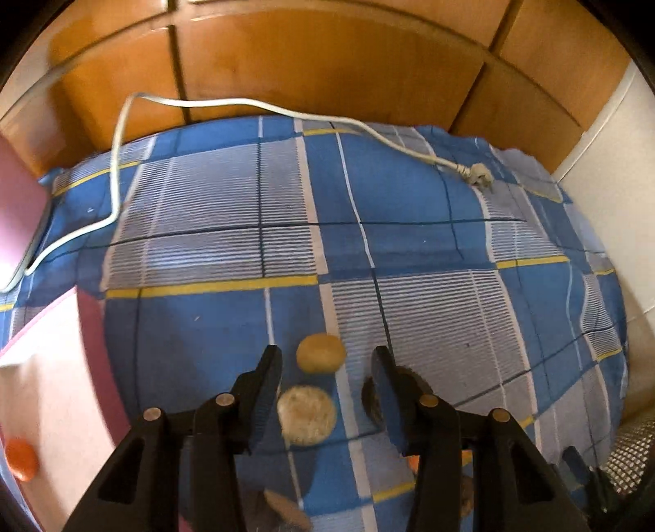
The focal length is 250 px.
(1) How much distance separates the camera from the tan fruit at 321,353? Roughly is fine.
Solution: Roughly 0.14 m
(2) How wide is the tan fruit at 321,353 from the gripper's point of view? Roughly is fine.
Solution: Roughly 0.03 m
